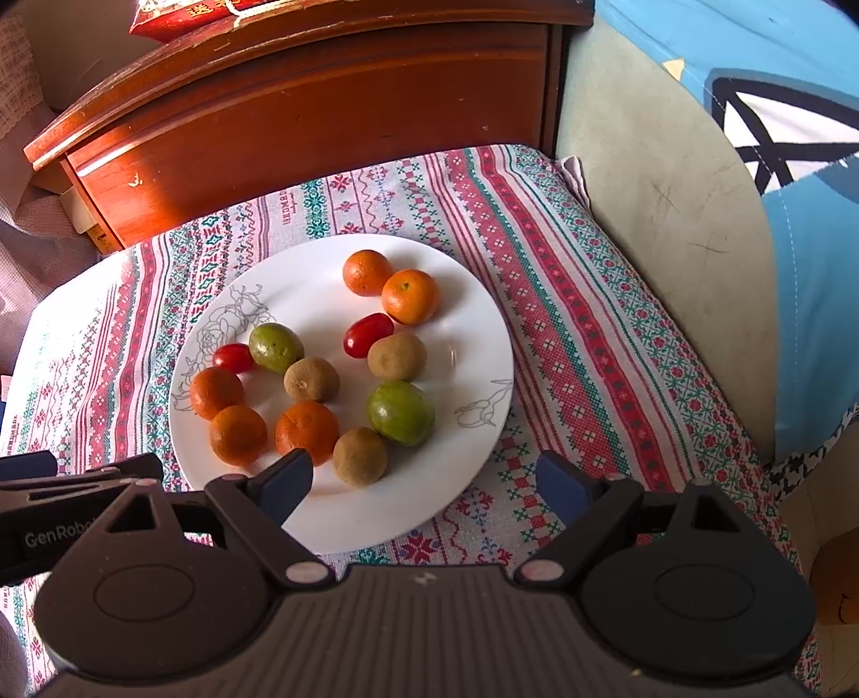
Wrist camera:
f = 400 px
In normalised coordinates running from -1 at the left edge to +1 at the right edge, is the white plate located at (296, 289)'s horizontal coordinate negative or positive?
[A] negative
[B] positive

A

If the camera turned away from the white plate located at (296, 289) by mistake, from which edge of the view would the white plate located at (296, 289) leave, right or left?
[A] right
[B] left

B

